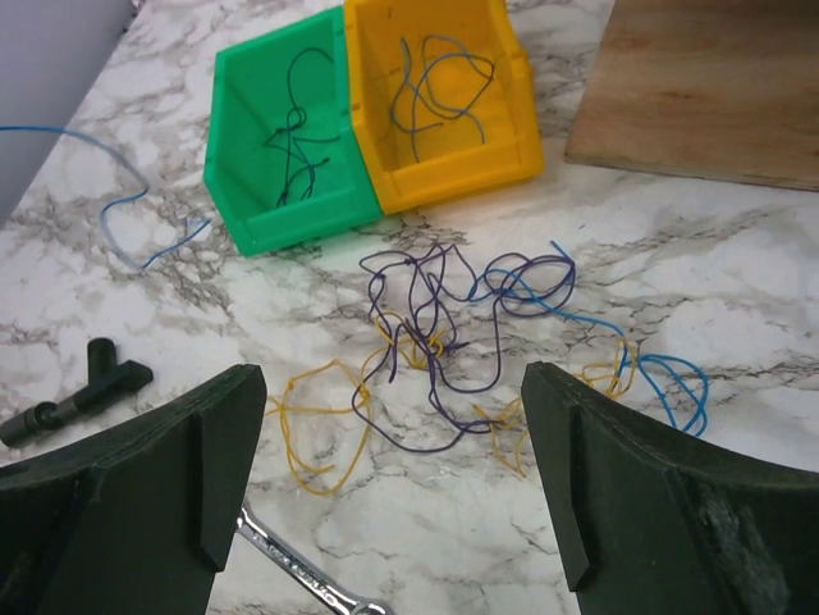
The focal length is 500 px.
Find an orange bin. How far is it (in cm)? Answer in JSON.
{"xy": [453, 51], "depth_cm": 43.3}
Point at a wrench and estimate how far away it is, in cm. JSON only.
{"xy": [251, 528], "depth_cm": 33.4}
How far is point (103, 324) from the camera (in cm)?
45.8
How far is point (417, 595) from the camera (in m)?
0.290
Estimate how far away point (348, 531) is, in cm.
31.7
